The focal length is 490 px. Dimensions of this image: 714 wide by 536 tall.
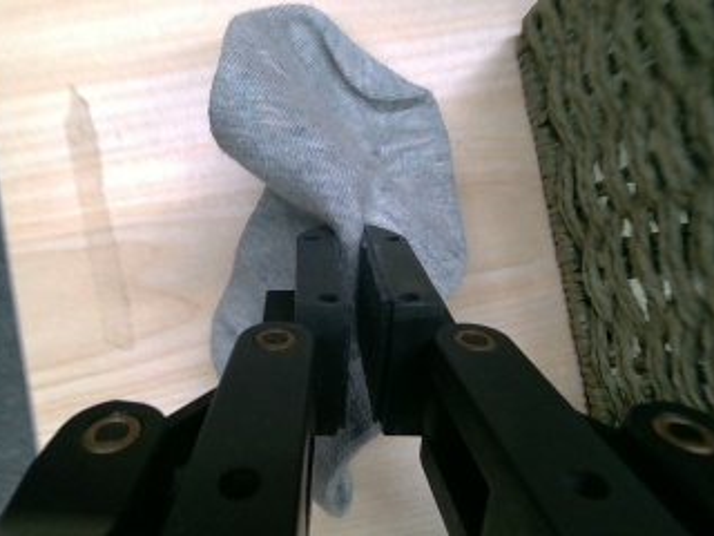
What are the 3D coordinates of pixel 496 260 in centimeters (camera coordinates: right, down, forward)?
(4.6, -0.3, 16.7)

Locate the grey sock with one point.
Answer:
(333, 144)

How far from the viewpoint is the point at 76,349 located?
0.494ft

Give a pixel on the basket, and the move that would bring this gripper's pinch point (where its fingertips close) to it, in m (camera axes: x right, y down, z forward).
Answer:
(666, 202), offset (0.072, -0.018, 0.008)

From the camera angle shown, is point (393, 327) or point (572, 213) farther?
point (572, 213)

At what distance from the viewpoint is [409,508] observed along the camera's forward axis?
6.25 inches

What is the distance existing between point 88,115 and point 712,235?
179mm

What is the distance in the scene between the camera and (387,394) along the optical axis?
88 millimetres

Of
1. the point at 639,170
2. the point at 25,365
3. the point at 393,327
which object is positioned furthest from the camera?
the point at 25,365

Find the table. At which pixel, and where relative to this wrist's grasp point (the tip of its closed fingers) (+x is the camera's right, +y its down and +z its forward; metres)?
[132,168], offset (-0.075, -0.035, 0.044)

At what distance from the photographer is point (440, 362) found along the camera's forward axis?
7.5 centimetres

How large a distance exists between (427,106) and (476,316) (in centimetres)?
7.0

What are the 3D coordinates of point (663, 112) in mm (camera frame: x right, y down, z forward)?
(69, -35, 116)

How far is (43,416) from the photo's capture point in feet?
0.486

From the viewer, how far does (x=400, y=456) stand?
159mm

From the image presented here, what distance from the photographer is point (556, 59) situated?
15.0 cm

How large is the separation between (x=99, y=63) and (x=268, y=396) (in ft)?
0.491

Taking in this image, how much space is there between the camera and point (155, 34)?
160mm

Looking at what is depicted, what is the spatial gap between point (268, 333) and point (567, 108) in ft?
0.396

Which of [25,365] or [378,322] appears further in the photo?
[25,365]
